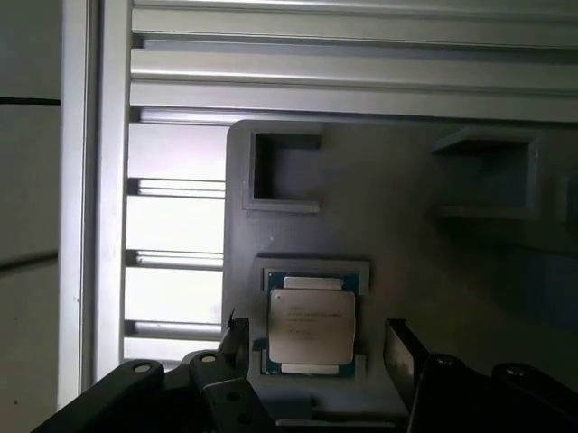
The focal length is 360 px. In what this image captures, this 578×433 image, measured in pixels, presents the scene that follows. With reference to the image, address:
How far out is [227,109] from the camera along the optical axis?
0.637 feet

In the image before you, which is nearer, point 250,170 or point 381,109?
point 250,170

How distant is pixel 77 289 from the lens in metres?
0.20

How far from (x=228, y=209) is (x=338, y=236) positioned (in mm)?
60

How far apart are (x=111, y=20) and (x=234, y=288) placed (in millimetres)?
160

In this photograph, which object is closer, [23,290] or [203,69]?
[203,69]

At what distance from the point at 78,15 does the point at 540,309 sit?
27.1 cm

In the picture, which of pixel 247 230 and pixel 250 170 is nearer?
pixel 250 170

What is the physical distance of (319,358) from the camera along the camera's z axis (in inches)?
6.97

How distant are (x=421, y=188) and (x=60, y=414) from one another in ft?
0.57

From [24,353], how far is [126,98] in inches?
47.07

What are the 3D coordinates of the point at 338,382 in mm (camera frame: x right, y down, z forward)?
(26, 88, 192)

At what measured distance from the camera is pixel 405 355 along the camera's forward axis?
0.12 m

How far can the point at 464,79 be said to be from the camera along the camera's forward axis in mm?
192

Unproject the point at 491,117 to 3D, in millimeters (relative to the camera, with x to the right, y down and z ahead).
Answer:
(110, -56, 192)

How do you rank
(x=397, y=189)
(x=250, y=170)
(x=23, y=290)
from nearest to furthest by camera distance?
(x=250, y=170) → (x=397, y=189) → (x=23, y=290)

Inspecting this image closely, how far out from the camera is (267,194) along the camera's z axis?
0.614 feet

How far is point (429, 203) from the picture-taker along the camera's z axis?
18.8cm

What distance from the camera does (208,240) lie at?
0.20 meters

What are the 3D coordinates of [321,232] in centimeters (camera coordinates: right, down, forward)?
(1.7, 0.6, 18.9)

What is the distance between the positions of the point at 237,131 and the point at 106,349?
142 mm

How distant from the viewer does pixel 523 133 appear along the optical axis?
0.491ft

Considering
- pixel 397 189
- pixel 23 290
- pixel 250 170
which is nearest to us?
pixel 250 170
